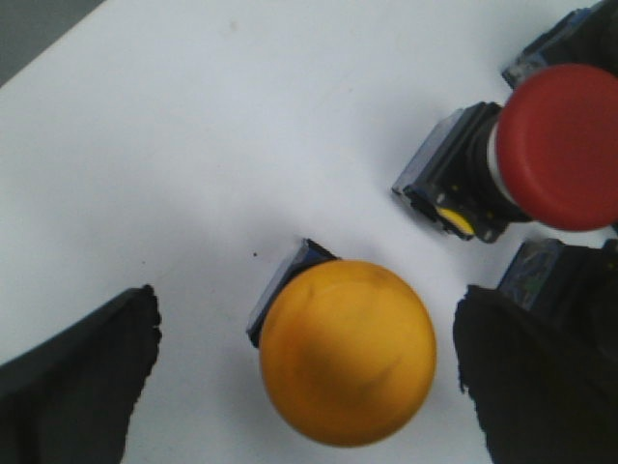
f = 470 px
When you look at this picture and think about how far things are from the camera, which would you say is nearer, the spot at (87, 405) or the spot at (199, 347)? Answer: the spot at (87, 405)
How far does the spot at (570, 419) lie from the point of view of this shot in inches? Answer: 2.8 in
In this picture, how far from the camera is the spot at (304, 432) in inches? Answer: 3.9 in
